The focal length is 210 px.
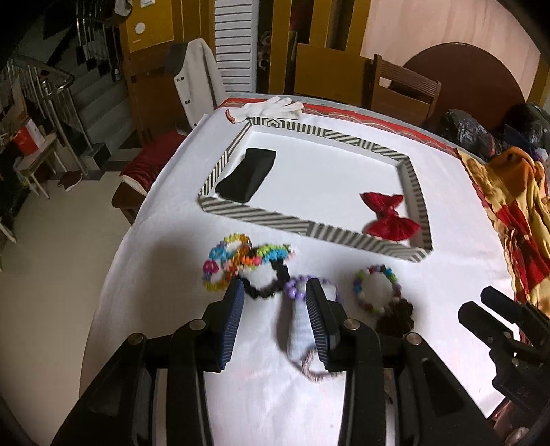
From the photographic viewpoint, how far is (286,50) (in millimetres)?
770

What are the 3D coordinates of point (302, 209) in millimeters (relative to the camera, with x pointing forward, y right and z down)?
(301, 39, -19)

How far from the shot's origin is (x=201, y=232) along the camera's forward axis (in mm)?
273

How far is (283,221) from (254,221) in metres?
0.042

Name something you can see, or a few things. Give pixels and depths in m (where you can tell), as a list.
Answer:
- white tablecloth (165, 260): 0.246 m
- striped-rimmed tray (310, 228): 0.260 m
- black band (272, 287)
- purple beaded bracelet (296, 292)

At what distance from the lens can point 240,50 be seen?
30.59 inches

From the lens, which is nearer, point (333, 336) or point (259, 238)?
point (333, 336)

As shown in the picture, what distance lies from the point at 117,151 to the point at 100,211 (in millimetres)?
795

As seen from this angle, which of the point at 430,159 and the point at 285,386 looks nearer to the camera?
the point at 285,386

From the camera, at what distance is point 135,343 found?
0.195ft

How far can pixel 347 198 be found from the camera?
32.0 centimetres

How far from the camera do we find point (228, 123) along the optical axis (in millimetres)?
437

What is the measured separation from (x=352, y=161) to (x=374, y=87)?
663 mm

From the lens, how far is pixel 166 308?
8.31 inches

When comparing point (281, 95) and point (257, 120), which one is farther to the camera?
point (281, 95)

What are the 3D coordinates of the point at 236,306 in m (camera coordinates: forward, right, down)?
(0.097, -0.019, 0.041)

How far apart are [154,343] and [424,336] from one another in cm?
29.9

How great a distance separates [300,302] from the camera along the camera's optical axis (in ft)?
0.648
